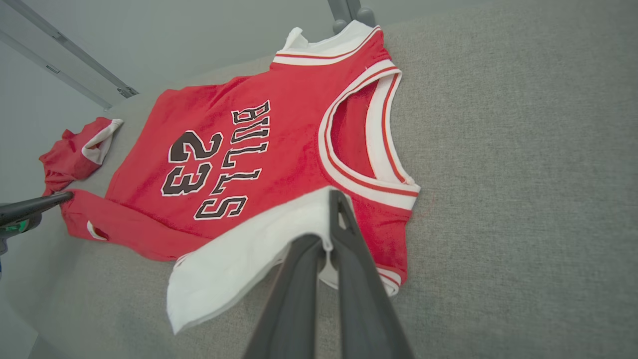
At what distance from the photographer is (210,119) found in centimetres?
31.6

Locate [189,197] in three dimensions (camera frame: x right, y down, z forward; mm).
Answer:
(-143, 22, 273)

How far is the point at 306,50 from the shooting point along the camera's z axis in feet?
0.996

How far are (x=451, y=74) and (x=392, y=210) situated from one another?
140 mm

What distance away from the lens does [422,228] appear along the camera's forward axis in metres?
0.172

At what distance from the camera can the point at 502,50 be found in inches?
8.21

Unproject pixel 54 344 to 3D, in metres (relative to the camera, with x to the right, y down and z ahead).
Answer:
(-0.372, 0.235, 0.321)

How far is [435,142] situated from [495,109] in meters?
0.052

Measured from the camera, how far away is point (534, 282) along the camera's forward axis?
0.138 metres

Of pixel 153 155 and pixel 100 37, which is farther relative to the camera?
pixel 100 37

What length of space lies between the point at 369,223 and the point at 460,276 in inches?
2.55

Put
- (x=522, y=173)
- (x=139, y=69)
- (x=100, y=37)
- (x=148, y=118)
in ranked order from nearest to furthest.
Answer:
(x=522, y=173), (x=148, y=118), (x=100, y=37), (x=139, y=69)

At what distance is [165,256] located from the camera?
0.243 metres

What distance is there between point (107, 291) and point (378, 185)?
0.342 meters

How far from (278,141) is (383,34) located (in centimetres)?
17.0

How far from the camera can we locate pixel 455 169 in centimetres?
18.0

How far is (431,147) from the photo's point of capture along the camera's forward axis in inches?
7.63

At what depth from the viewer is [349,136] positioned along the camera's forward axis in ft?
0.724

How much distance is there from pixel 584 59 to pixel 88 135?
2.238 feet

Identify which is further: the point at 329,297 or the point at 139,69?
the point at 139,69

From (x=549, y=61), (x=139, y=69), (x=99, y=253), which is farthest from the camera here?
(x=139, y=69)

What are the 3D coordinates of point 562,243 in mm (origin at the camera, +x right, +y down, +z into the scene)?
(145, 38, 140)

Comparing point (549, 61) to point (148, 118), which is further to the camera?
point (148, 118)
